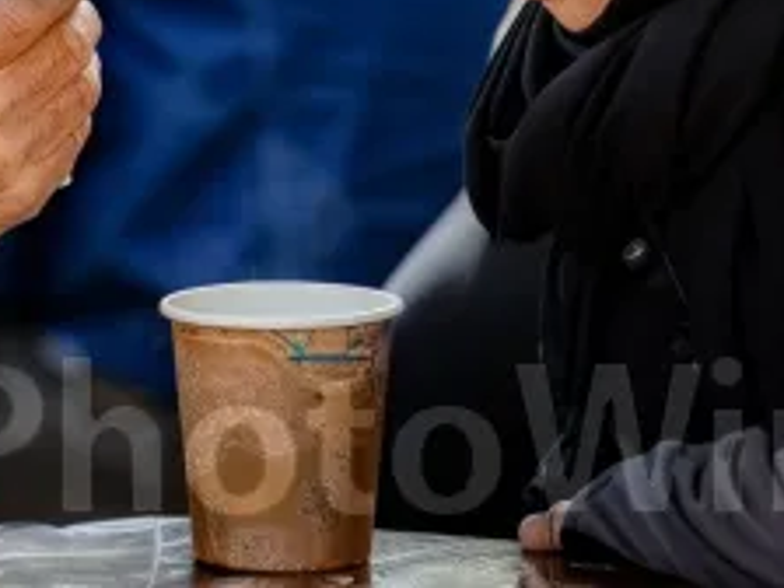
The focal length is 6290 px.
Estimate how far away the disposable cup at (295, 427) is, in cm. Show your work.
Endpoints: (281, 281), (281, 573)
Physical span ≈ 19.8 cm
Span in the image = 573 − 281 = 292 px
Distance = focal length × physical span / span in the image = 6290 × 19.8 / 292 = 426.5 cm
